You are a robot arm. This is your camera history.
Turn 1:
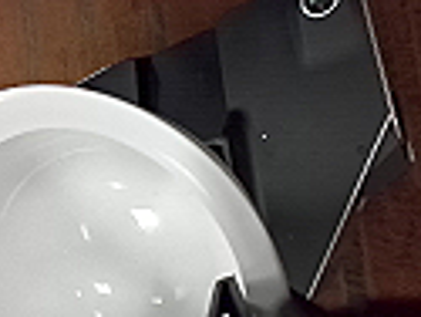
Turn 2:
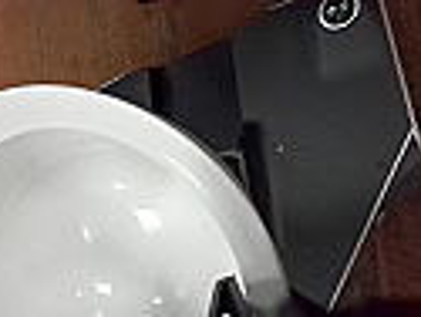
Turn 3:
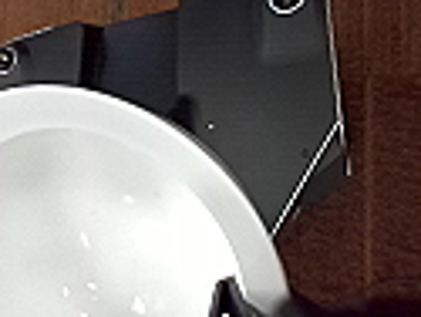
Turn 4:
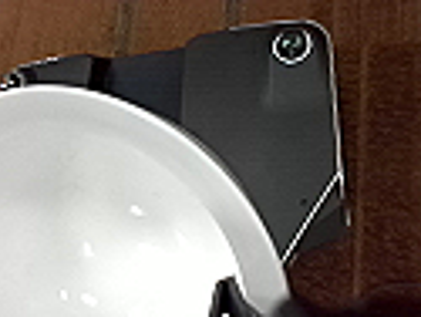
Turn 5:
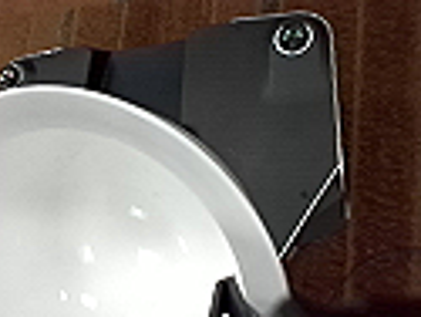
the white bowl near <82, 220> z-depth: 0.16 m.
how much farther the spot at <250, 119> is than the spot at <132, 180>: 0.28 m.
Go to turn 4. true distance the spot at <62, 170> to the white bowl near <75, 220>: 0.03 m.
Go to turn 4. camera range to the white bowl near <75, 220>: 0.16 m.
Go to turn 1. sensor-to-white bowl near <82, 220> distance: 0.17 m.
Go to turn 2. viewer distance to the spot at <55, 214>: 0.17 m.
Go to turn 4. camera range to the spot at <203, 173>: 0.13 m.
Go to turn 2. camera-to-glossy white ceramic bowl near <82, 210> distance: 0.17 m.
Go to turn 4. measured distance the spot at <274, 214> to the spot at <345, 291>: 0.37 m.
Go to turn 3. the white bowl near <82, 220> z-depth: 0.16 m.
